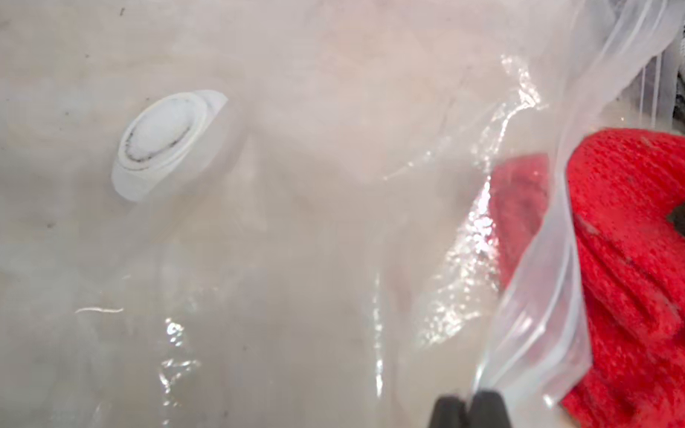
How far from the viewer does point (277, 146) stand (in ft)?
0.86

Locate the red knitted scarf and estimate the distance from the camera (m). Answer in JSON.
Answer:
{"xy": [656, 286], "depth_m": 0.171}

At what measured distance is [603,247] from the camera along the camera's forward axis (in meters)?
0.18

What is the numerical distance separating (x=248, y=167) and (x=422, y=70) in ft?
0.42

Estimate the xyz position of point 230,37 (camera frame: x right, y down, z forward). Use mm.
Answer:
(-62, -97, 303)

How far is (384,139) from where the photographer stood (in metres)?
0.27

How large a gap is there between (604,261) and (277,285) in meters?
0.13

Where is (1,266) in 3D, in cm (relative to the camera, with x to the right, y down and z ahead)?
(-11.5, 1.4, 21.3)

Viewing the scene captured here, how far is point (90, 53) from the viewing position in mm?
279

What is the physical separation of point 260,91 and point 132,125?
61mm

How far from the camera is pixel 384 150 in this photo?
26.9 cm

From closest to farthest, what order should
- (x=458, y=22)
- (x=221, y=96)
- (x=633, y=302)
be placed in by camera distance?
(x=633, y=302), (x=221, y=96), (x=458, y=22)

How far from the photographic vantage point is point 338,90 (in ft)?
0.95

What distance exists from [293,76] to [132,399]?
6.54 inches

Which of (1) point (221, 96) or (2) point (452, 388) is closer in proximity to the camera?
(2) point (452, 388)

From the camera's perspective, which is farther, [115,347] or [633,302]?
[115,347]

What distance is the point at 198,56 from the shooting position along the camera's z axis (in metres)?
0.29

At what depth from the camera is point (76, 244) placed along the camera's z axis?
0.724 ft
